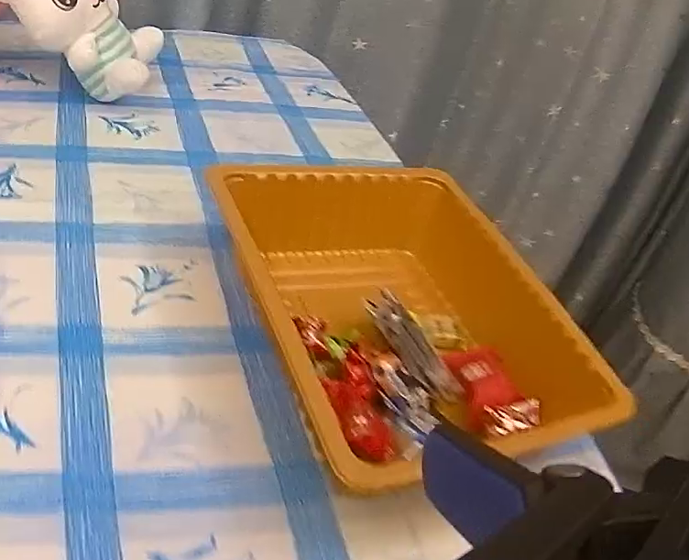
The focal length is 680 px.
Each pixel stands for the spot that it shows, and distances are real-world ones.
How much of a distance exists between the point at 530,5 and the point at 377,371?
2.952 feet

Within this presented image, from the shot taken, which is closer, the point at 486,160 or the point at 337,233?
the point at 337,233

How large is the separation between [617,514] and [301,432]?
0.319 metres

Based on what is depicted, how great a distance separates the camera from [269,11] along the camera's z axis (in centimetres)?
92.2

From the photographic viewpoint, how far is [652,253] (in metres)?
1.455

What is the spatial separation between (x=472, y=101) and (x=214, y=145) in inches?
27.90

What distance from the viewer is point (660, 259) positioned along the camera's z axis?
1.365 meters

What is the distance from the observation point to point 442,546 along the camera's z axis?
0.362 meters

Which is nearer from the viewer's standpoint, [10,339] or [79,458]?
[79,458]

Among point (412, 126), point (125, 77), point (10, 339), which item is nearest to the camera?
point (10, 339)

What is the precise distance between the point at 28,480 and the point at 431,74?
0.917m

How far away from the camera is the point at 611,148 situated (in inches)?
47.52

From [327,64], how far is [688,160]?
2.804 ft

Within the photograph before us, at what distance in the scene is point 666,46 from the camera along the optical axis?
1.090m

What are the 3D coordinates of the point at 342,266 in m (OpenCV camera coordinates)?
(-0.002, -0.011, 0.532)

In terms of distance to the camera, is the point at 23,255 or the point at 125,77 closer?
the point at 23,255

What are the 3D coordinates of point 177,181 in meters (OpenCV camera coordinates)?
(-0.138, -0.083, 0.554)

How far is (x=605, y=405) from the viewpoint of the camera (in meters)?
0.407

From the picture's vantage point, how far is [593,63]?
1.135 meters

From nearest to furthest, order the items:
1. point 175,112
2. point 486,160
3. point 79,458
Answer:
point 79,458
point 175,112
point 486,160

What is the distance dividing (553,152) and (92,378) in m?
1.057

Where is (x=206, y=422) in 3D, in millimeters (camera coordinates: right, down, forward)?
(-77, 82, 381)

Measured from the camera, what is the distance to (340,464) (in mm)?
308
